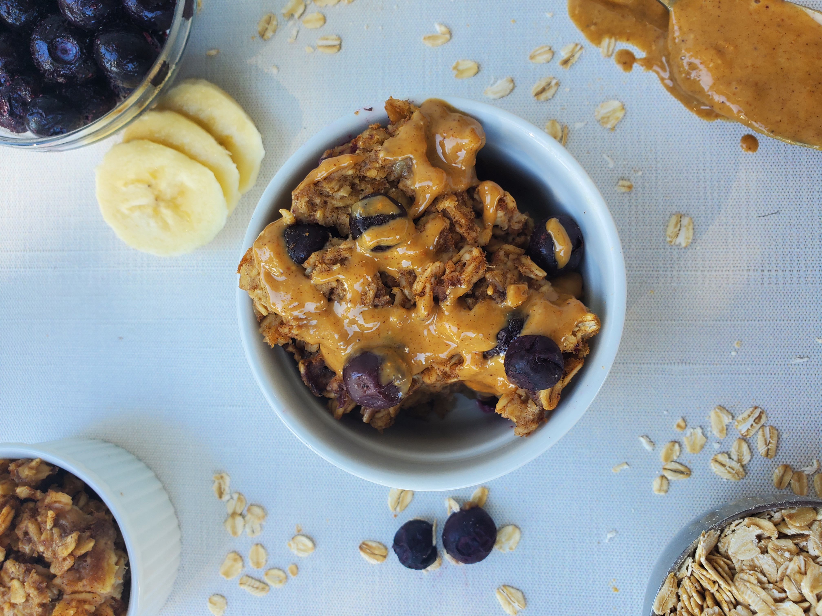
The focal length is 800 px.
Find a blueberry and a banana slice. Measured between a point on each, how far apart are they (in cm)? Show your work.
Blueberry: pixel (62, 52), depth: about 19.2 cm
Banana slice: pixel (159, 198), depth: about 20.6 cm
Difference in the image plane: about 3.8 cm
Depth difference = 20.6 - 19.2 = 1.4 cm
Straight-line distance = sqrt(difference in the image plane^2 + depth difference^2) = sqrt(3.8^2 + 1.4^2) = 4.0 cm
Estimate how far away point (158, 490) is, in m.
0.214
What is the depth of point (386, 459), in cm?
17.3
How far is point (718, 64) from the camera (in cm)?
20.1
